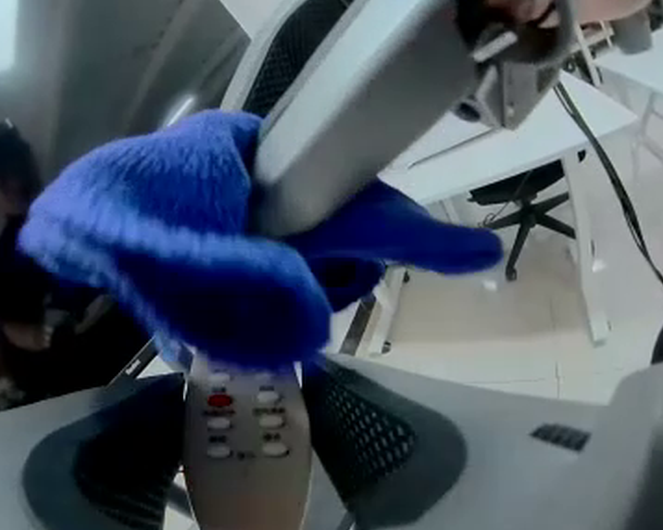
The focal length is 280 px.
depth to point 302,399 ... 9.0 centimetres
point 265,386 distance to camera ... 8.9 centimetres
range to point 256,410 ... 8.1 centimetres
